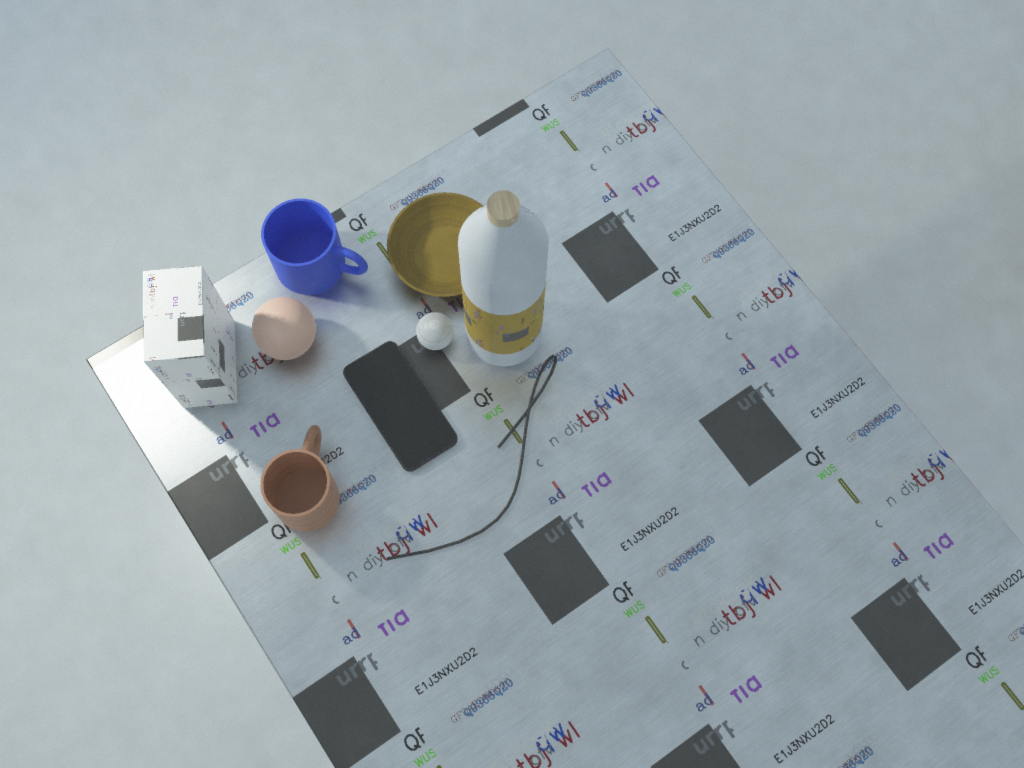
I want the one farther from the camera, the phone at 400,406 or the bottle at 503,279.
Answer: the phone
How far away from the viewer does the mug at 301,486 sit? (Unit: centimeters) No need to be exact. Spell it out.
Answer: one hundred twenty-nine centimetres
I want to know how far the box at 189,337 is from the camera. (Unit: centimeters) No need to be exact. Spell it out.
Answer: one hundred eighteen centimetres
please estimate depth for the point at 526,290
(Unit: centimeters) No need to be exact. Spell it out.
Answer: one hundred fifteen centimetres
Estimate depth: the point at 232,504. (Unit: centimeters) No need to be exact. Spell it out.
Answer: one hundred twenty-eight centimetres
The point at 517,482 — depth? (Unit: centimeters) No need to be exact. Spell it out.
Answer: one hundred twenty-nine centimetres
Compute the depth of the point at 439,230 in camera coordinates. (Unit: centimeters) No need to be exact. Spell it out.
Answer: one hundred thirty-nine centimetres
